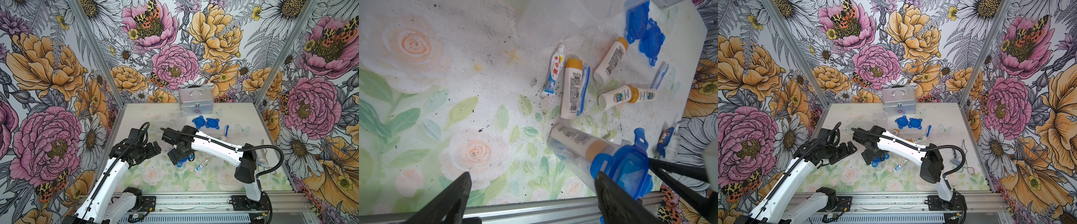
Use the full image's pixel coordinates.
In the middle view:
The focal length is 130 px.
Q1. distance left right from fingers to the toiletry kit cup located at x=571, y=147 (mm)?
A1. Looks like 62 mm to the right.

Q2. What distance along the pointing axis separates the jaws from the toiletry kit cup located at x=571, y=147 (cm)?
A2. I'd say 10.0 cm.

